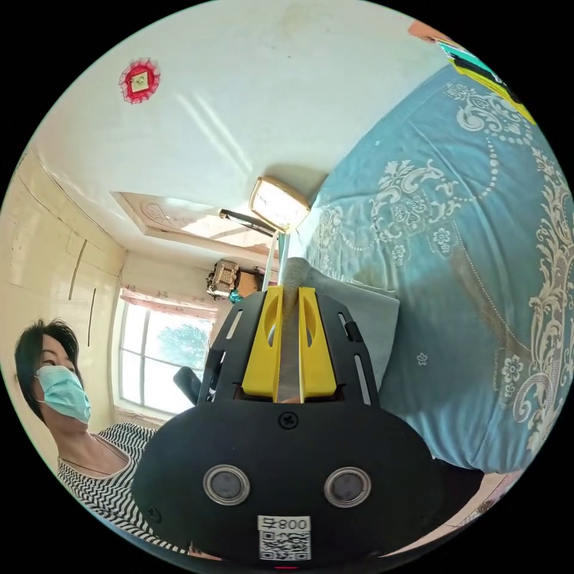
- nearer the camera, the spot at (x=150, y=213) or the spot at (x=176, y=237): The spot at (x=150, y=213)
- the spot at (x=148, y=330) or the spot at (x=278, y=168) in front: The spot at (x=278, y=168)
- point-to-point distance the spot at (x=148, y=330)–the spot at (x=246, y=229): 4.15 m
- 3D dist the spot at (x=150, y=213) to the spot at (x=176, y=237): 0.79 m
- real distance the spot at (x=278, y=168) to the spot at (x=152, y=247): 3.78 m
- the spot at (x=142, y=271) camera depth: 3.47 m
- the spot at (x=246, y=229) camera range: 2.44 m
